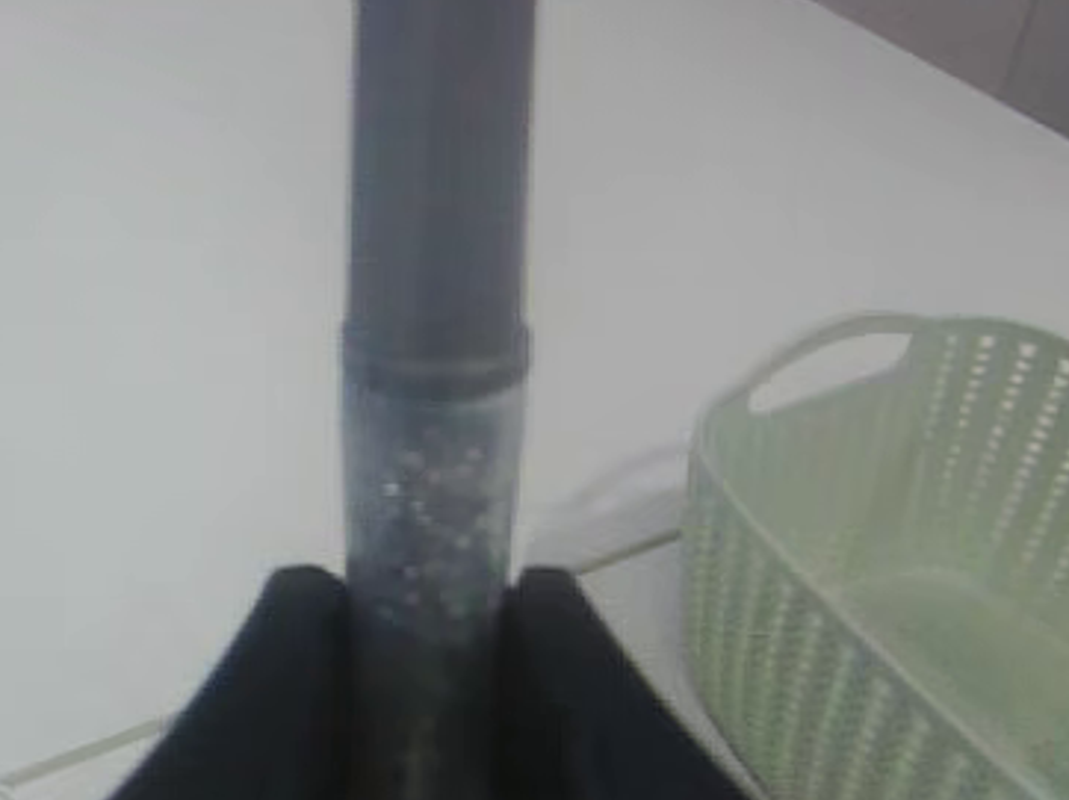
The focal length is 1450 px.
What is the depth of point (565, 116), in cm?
76.9
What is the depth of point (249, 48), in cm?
81.0
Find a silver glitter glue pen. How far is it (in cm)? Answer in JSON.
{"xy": [444, 219], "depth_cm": 9.7}
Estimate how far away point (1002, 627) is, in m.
0.476
